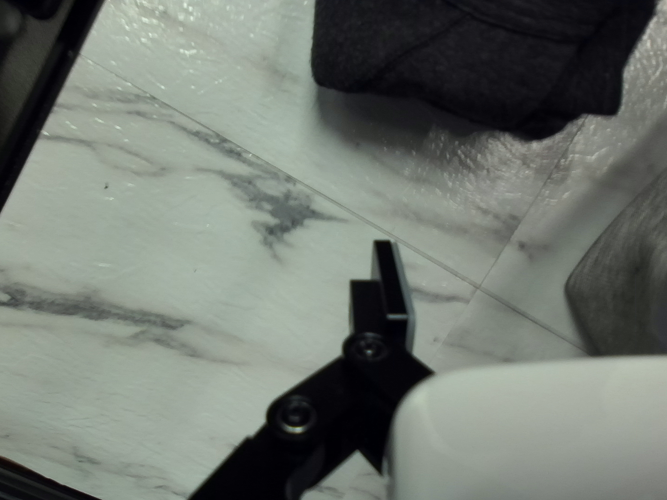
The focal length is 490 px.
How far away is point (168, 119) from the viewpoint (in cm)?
30.9

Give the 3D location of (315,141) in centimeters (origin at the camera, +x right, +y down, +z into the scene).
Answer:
(-1.2, -7.2, 32.2)

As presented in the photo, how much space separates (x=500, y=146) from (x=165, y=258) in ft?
0.79

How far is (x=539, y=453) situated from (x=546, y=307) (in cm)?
32.6

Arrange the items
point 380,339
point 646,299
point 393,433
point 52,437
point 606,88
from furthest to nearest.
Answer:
point 52,437 → point 646,299 → point 606,88 → point 380,339 → point 393,433

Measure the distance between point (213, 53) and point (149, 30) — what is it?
1.56 inches

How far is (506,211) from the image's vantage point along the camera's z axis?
346 millimetres

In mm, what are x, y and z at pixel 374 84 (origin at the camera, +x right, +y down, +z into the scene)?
(22, -90, 264)

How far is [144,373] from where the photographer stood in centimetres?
33.8

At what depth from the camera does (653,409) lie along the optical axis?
0.234 ft

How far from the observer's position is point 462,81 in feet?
0.84

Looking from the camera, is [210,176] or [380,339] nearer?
[380,339]

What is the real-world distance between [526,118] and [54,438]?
0.38 metres

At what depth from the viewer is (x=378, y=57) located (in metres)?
0.26

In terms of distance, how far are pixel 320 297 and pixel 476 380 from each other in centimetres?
26.8

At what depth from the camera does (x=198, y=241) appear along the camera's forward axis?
1.068ft

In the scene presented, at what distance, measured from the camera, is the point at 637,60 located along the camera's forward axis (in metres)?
0.34

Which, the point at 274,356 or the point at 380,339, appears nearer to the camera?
the point at 380,339

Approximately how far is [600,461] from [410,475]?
2.5 cm

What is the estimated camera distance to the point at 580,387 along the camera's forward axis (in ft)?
0.25

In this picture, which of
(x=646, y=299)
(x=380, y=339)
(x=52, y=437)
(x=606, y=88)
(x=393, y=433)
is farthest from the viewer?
(x=52, y=437)

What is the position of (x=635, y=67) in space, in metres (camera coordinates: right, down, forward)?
(0.206, -0.125, 0.337)

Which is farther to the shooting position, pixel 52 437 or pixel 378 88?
pixel 52 437
